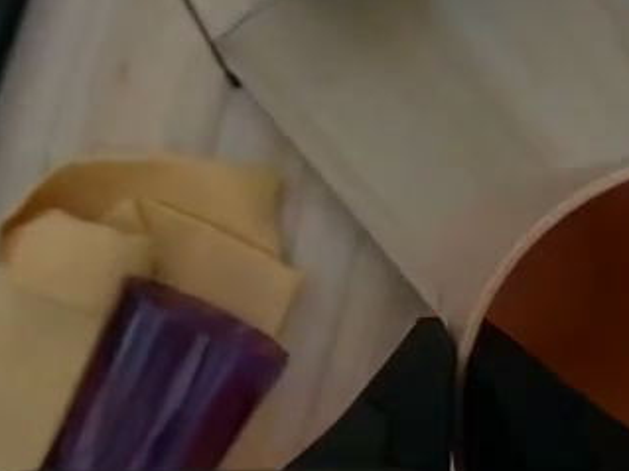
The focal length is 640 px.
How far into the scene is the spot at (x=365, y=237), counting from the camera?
37 centimetres.
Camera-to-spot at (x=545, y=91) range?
33 centimetres.
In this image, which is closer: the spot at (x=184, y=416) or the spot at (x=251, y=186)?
The spot at (x=184, y=416).
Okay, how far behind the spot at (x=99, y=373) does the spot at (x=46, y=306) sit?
5 centimetres.
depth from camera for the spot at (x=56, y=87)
39 centimetres.
